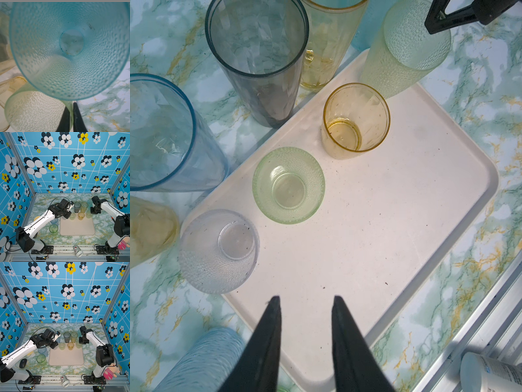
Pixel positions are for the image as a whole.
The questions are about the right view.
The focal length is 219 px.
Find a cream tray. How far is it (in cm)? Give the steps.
Position in the image: (368, 238)
Edges: (242, 319), (452, 120)
Apparent size = √((452 - 242)² + (319 - 120)²) = 289 px
Physical size ≈ 38.4 cm
Distance from the camera = focal length × physical size / apparent size = 219 × 38.4 / 289 = 29.1 cm
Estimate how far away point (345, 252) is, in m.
0.294
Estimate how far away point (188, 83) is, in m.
0.309
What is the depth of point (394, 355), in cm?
28.5
